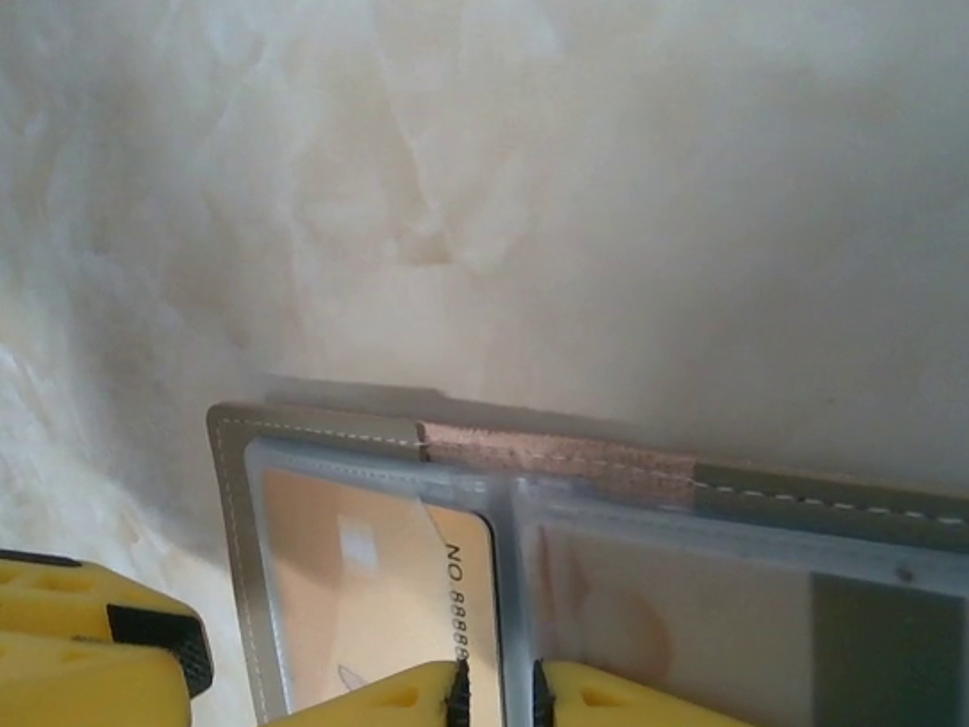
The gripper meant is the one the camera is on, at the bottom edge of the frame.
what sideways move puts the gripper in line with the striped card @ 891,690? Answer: 0.037 metres to the right
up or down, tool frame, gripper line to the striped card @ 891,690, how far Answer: 0.020 metres up
